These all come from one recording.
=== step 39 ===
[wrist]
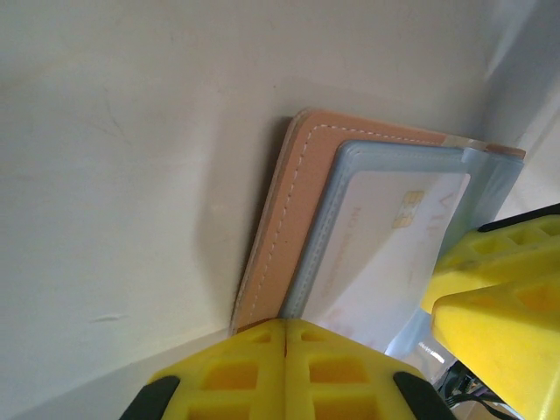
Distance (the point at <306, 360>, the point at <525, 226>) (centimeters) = 11
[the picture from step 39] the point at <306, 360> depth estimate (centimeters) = 7
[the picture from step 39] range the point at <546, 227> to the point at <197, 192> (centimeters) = 13
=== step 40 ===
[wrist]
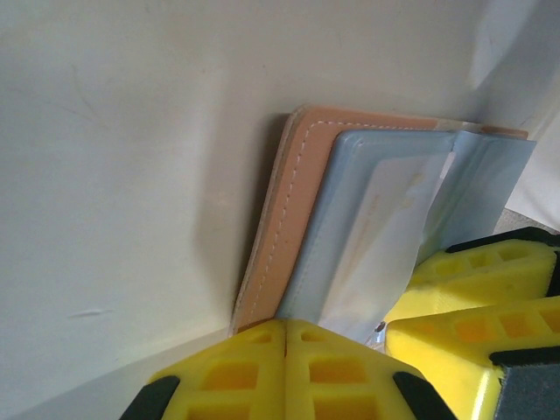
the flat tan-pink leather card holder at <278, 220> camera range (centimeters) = 7
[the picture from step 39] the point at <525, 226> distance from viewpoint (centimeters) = 13
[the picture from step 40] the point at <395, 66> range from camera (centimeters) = 8
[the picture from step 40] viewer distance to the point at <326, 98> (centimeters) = 7
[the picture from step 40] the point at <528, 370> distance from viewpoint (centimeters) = 9
